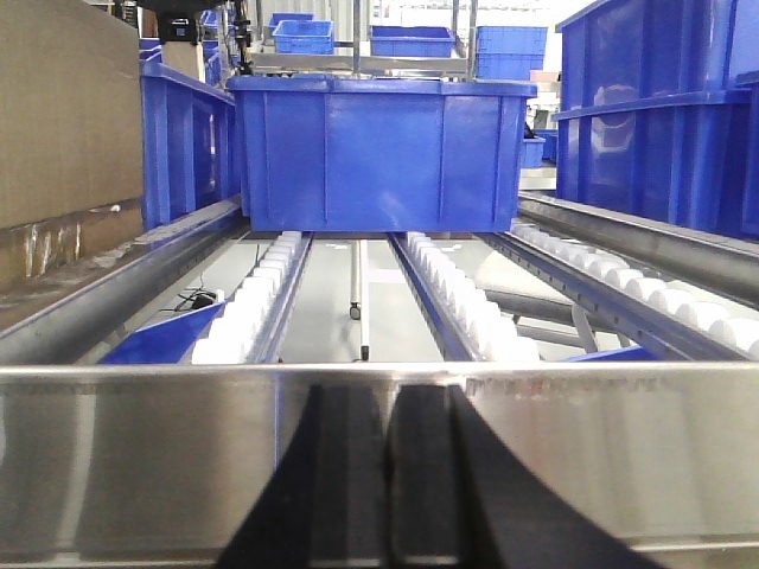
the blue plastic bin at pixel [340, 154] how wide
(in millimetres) 172 mm.
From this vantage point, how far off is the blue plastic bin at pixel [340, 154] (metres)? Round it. 0.68 m.
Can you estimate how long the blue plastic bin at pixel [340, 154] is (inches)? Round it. 13 in.
